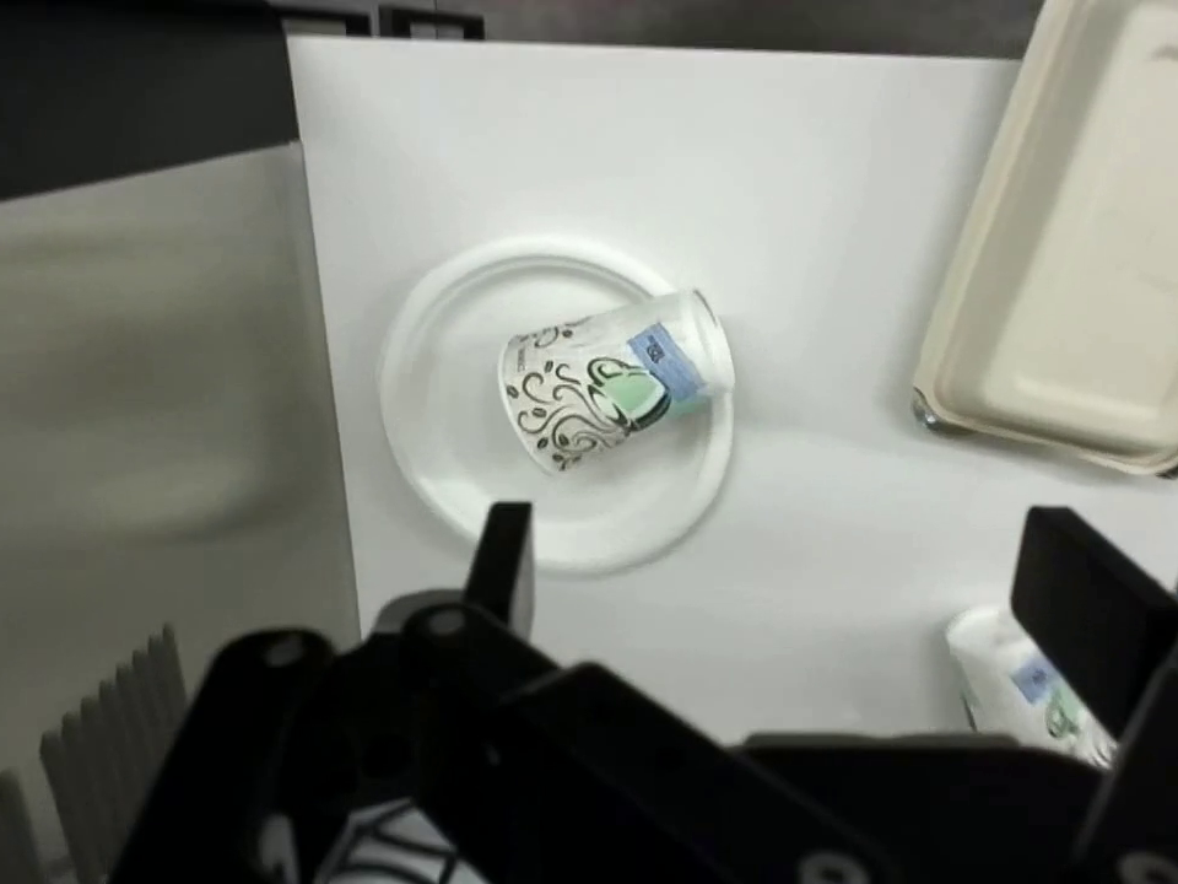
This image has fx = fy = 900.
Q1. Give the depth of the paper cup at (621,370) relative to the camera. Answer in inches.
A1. Depth: 20.6 inches.

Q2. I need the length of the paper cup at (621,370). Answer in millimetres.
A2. It comes to about 136 millimetres.

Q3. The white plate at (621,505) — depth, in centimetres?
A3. Estimated at 60.0 centimetres.

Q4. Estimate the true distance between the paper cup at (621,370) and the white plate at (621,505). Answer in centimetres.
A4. That's roughly 11.4 centimetres.

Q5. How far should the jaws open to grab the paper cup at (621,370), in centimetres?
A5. 7.7 centimetres wide.

